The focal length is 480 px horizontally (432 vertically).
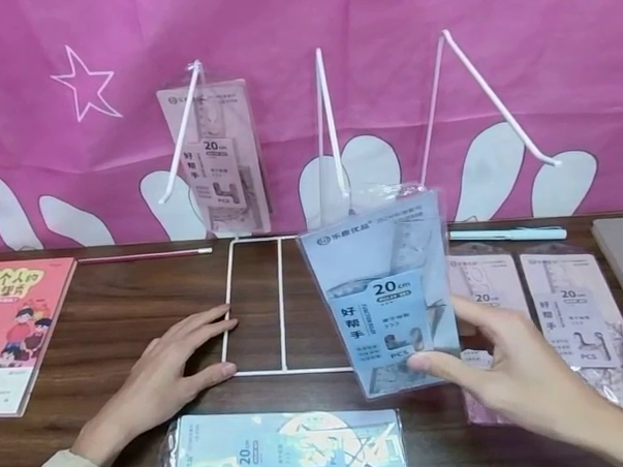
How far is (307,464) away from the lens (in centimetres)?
44.7

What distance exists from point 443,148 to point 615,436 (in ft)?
1.14

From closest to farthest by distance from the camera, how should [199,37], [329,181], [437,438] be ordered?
[199,37] → [437,438] → [329,181]

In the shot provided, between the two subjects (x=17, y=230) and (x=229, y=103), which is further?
(x=17, y=230)

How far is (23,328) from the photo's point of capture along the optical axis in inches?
21.78

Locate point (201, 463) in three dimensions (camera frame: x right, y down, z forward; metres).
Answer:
(-0.107, 0.247, 0.448)

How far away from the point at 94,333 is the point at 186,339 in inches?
5.49

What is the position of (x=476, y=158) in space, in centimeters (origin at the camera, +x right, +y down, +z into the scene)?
(19.1, -9.7, 57.5)

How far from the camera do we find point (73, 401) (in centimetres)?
50.0

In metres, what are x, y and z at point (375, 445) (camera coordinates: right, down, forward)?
(0.062, 0.226, 0.458)

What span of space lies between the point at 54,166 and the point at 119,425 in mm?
315

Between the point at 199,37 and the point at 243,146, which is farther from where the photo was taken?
the point at 243,146

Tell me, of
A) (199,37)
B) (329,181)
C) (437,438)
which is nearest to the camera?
(199,37)

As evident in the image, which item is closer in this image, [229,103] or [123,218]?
[229,103]

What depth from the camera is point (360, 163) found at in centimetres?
56.5

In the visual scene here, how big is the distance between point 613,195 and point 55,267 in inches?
28.59

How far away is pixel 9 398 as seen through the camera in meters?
0.49

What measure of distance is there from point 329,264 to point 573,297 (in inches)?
15.30

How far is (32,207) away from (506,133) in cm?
57.4

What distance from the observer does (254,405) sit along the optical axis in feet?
1.62

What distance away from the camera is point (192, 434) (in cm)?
46.2

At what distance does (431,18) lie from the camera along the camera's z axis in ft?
1.45

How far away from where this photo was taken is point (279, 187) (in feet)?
1.90
